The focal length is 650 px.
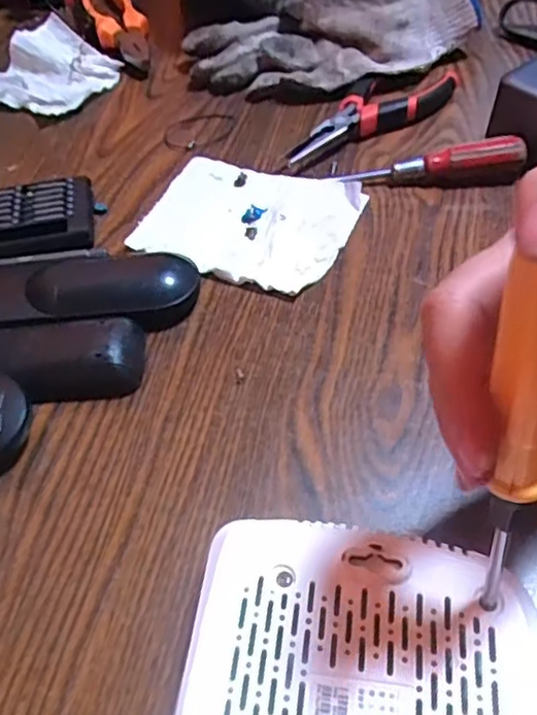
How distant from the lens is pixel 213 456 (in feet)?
1.053

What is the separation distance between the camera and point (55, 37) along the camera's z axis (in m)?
0.544

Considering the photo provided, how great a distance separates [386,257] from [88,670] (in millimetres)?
279

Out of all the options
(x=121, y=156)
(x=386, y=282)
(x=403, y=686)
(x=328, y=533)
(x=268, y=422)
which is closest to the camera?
(x=403, y=686)

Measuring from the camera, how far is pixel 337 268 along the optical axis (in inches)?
15.72

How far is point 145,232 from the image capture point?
0.411 metres

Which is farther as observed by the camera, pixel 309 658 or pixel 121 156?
pixel 121 156

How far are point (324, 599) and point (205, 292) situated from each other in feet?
0.666

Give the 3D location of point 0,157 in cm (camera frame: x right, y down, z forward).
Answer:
(-19.7, -14.7, 47.9)

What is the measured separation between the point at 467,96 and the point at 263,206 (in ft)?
0.657

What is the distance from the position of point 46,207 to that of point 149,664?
0.285m

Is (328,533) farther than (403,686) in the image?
Yes

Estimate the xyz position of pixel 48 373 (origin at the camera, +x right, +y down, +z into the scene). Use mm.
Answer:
(-113, 8, 332)

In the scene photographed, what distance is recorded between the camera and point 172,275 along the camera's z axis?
0.380 meters

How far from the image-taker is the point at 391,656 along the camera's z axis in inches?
9.10

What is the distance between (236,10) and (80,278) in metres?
0.301

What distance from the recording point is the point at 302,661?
0.231 m

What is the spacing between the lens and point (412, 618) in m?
0.239

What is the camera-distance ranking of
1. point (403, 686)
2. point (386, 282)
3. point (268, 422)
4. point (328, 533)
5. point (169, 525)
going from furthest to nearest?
1. point (386, 282)
2. point (268, 422)
3. point (169, 525)
4. point (328, 533)
5. point (403, 686)

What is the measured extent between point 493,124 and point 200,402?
0.909 feet

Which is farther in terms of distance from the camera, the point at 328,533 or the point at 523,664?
the point at 328,533

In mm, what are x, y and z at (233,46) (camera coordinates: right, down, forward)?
(-28, -244, 520)

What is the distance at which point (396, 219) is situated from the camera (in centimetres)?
42.7
